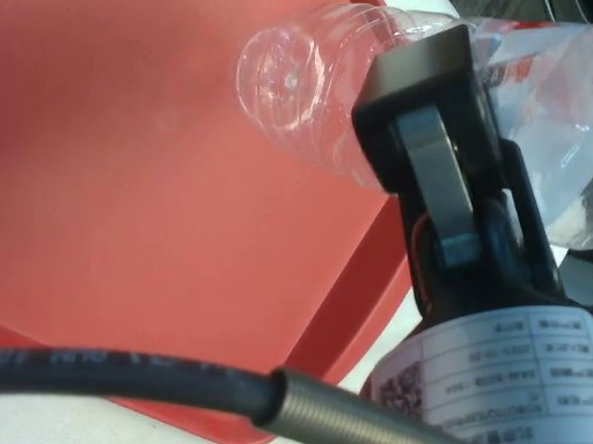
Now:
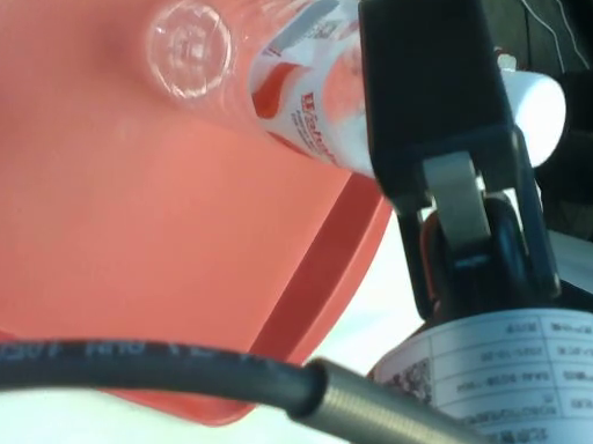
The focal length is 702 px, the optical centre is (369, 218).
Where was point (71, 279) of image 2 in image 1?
[99, 287]
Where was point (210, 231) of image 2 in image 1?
[246, 242]
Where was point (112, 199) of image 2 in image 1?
[147, 203]
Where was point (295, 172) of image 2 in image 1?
[337, 184]
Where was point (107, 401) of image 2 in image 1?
[128, 420]
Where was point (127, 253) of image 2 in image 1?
[160, 262]
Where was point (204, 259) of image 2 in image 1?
[238, 271]
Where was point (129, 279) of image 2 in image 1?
[159, 289]
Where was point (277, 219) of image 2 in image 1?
[315, 232]
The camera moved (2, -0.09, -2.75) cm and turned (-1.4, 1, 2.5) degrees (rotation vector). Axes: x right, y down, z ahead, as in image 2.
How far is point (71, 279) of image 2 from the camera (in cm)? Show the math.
Same point in image 1: (99, 287)
Lens distortion: small
With the camera's turn undone = (99, 287) rotated by (1.4, -1, -2.5) degrees = (88, 282)
Shift in x = 88 − 71 = 17 px
Pixels from centre = 88 − 369 = -281 px
Depth = (focal length × move right − pixels from centre × move ahead) ÷ shift = (702 × 2 − (-281) × (-2.75)) ÷ 17 = (1404 − 772.75) ÷ 17 = 631.25 ÷ 17 = 37.1 cm
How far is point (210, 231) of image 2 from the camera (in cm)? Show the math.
Same point in image 1: (246, 242)
Lens distortion: small
With the camera's turn undone = (246, 242) rotated by (1.4, -1, -2.5) degrees = (234, 231)
Shift in x = 234 − 210 = 24 px
Pixels from centre = 234 − 369 = -135 px
Depth = (focal length × move right − pixels from centre × move ahead) ÷ shift = (702 × 2 − (-135) × (-2.75)) ÷ 24 = (1404 − 371.25) ÷ 24 = 1032.75 ÷ 24 = 43.0 cm
